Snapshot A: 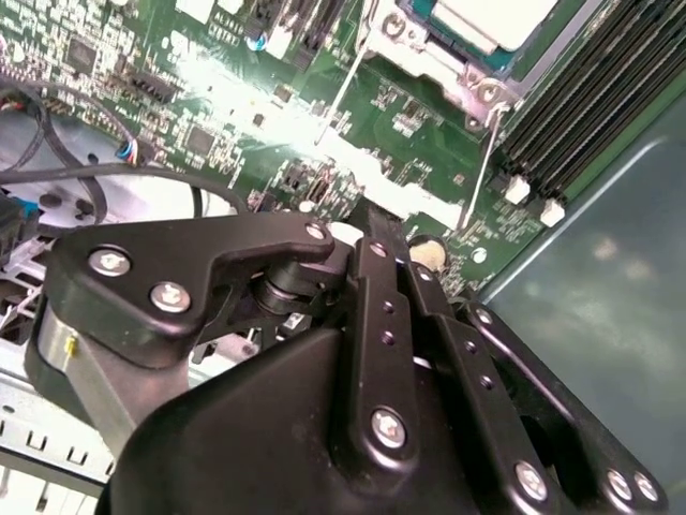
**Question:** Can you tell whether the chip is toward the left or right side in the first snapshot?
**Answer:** left

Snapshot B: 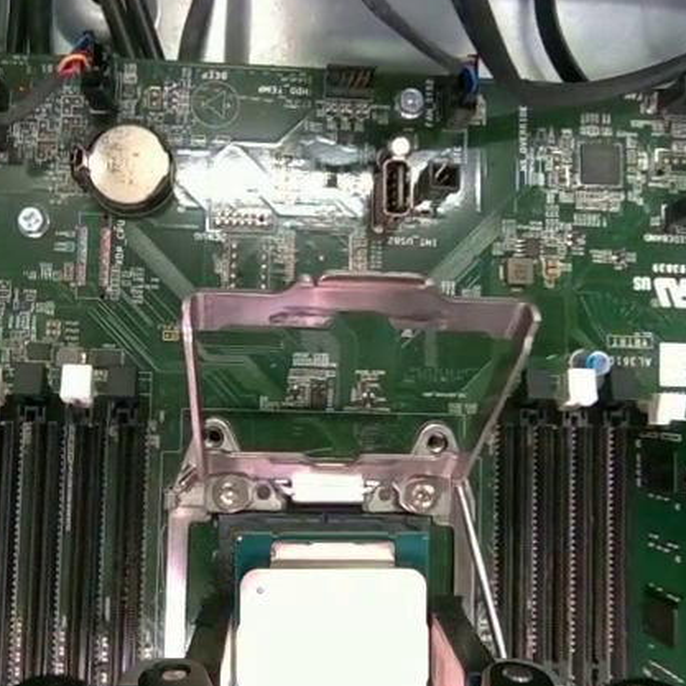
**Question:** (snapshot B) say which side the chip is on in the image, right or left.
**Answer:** right

